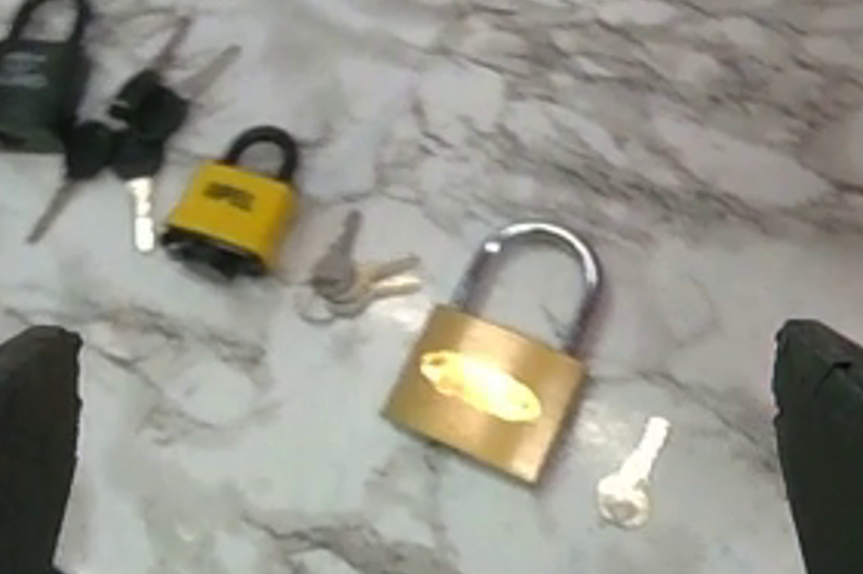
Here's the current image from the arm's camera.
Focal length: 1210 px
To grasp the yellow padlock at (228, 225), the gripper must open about 0.046 m.
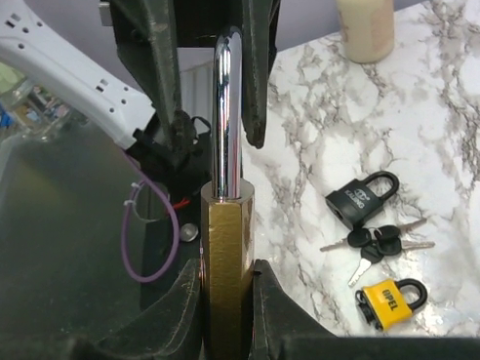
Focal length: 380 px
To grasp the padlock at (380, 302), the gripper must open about 0.043 m.
